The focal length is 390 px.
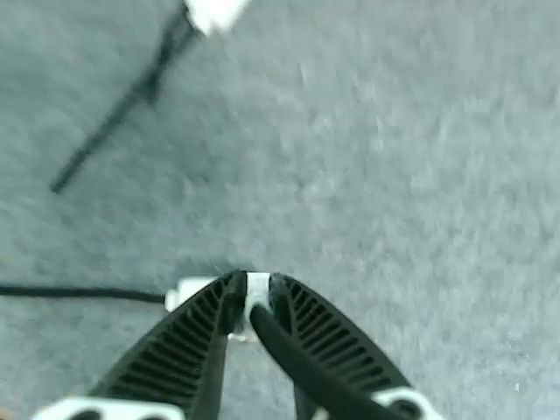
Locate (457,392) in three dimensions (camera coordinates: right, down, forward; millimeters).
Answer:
(92, 99, 215)

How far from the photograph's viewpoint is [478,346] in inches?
8.53

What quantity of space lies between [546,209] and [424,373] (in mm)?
114

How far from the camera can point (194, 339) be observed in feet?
0.318

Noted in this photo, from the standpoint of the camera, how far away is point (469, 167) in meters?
0.226

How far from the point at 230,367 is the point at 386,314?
0.301 feet

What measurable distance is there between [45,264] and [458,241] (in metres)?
0.237

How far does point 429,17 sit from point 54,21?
0.229m

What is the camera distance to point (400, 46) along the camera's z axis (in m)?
0.233

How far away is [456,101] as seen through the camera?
0.229 metres

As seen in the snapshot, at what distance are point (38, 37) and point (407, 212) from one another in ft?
0.814

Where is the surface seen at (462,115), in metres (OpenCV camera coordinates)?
(0.100, -0.055, 0.228)

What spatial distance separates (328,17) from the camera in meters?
0.237

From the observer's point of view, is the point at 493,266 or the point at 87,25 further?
the point at 87,25

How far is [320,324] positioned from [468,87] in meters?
0.187

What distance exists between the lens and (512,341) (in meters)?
0.216

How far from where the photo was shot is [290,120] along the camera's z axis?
232mm

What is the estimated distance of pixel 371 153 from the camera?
229 millimetres

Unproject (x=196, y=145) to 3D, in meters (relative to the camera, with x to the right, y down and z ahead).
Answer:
(-0.054, -0.038, 0.233)
